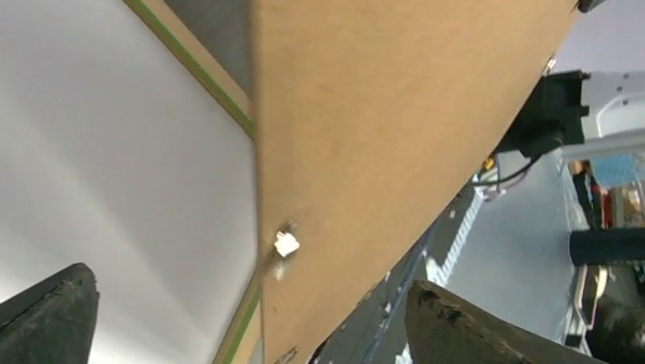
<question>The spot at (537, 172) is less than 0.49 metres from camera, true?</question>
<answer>No</answer>
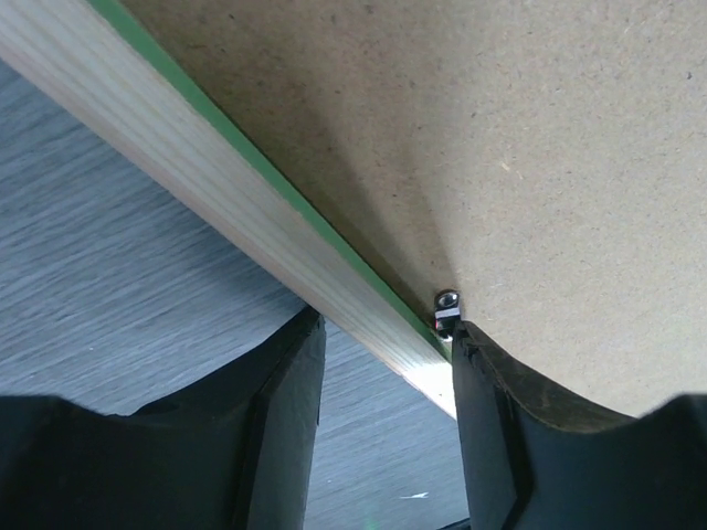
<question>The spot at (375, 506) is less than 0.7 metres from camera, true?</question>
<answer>Yes</answer>
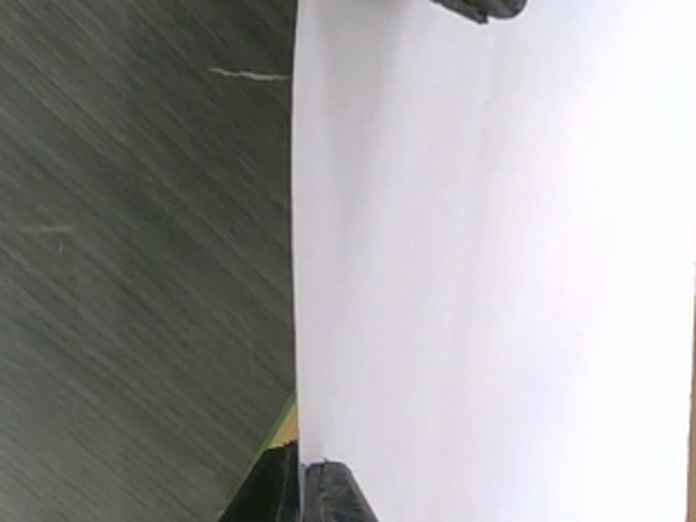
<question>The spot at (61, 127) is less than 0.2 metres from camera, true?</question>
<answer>No</answer>
